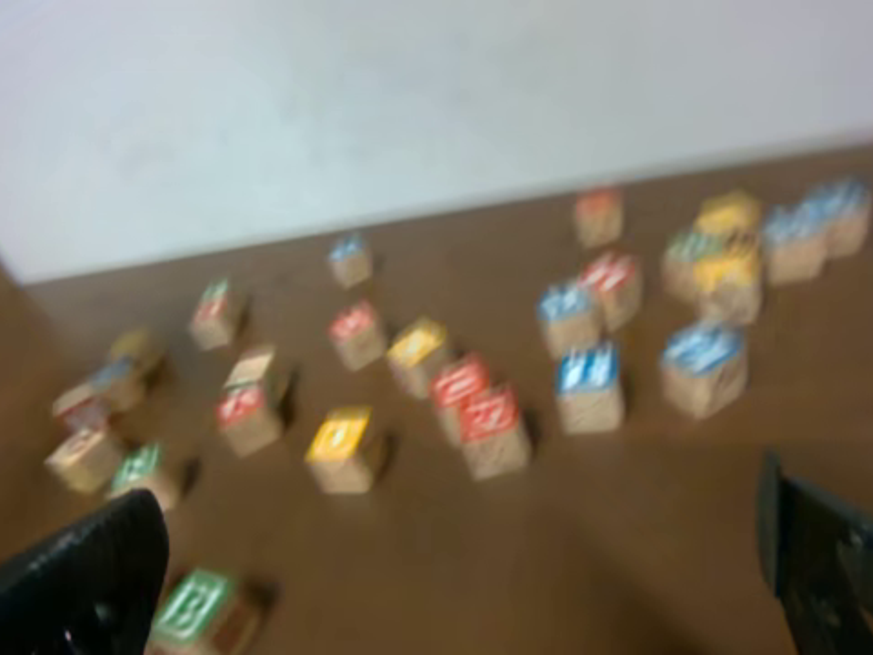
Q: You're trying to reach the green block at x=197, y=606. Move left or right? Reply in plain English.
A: Left, as far as I can tell.
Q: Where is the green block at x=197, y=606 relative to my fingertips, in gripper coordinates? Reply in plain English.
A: Shift 11.9 cm left, 15.9 cm down and 11.9 cm forward.
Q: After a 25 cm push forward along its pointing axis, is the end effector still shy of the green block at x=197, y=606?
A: no
